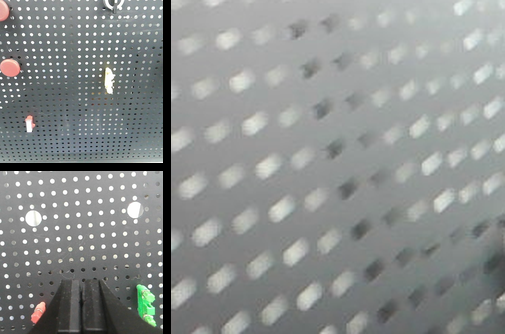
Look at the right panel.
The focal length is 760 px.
Of the black pegboard at x=308, y=100 and the point at x=428, y=46, the camera is farther from the point at x=428, y=46.
The point at x=234, y=293 lies at roughly 9.4 in from the camera.
The black pegboard at x=308, y=100 lies at a distance from the point at x=174, y=136 of about 2.3 in.
The photo places the point at x=445, y=308 at a depth of 11.8 in.
In the depth comparison of the point at x=174, y=136 and the point at x=458, y=54, the closer one is the point at x=174, y=136.
Seen from the camera, the point at x=177, y=294 lies at a depth of 8.9 in.
From where the picture was taken, the point at x=374, y=305 is about 10.8 in away.
